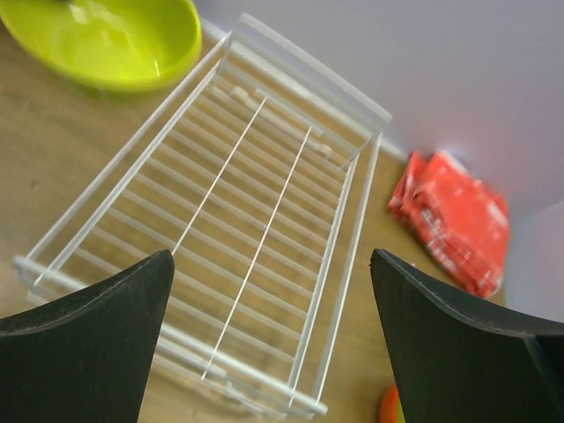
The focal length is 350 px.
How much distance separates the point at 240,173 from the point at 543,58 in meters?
0.49

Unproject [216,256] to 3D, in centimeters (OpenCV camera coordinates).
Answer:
(-8.6, 5.5, 43.5)

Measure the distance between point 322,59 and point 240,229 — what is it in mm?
365

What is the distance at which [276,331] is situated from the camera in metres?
0.42

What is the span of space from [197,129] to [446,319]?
0.49 metres

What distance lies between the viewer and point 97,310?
0.294 ft

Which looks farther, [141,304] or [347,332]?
[347,332]

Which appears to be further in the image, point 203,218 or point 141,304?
point 203,218

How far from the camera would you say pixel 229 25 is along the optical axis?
0.63 metres

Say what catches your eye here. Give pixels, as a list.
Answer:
- bowl (106, 35)

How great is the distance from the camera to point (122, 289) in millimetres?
103

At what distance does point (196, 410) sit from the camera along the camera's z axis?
35.0cm

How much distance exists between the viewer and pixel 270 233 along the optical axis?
48.6 cm

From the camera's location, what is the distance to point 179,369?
35.9 centimetres

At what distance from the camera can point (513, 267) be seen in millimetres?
724

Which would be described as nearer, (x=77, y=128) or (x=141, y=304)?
(x=141, y=304)

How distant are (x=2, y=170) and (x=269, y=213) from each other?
317mm

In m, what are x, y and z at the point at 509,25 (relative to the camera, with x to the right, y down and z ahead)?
(0.332, -0.277, 0.503)
